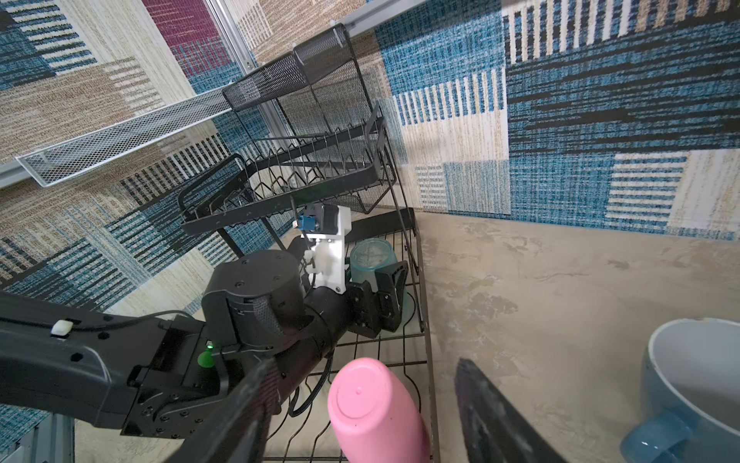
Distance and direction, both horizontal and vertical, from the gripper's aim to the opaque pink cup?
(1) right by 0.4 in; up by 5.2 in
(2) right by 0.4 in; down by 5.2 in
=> 2
